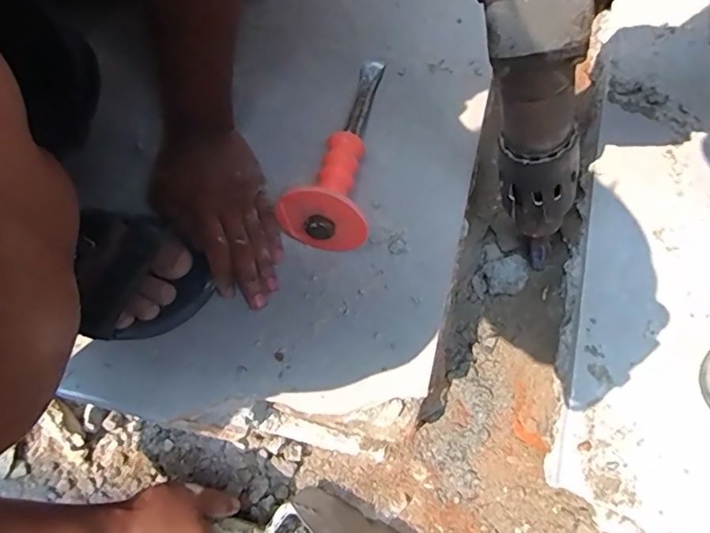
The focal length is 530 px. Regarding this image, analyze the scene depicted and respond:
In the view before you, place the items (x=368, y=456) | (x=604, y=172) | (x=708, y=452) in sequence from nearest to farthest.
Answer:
(x=708, y=452) < (x=604, y=172) < (x=368, y=456)

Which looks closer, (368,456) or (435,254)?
(435,254)

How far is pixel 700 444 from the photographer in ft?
1.366

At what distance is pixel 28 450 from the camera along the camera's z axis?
0.558 metres

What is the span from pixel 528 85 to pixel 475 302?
0.292 m

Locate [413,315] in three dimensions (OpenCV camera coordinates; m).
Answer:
(0.050, 0.042, 0.454)

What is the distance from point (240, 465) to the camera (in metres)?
0.542

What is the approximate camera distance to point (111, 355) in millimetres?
443

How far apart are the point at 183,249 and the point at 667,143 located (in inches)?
18.15

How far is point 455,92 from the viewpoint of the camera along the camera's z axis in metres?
0.534

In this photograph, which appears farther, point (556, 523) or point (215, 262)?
point (556, 523)

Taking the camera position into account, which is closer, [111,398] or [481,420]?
[111,398]

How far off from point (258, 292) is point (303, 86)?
22.3cm

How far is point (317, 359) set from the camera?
0.442 m

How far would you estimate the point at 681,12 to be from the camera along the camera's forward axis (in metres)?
0.569

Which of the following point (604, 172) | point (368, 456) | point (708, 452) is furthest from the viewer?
point (368, 456)

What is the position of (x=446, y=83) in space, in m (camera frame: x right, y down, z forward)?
(0.093, -0.185, 0.537)

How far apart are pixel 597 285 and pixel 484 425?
187 millimetres

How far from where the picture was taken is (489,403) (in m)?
0.539

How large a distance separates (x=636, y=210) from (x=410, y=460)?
1.107 ft

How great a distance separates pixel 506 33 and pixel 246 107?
0.304m

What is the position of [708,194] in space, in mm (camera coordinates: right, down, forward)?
(330, -67, 494)

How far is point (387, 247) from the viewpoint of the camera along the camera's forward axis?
1.548 feet
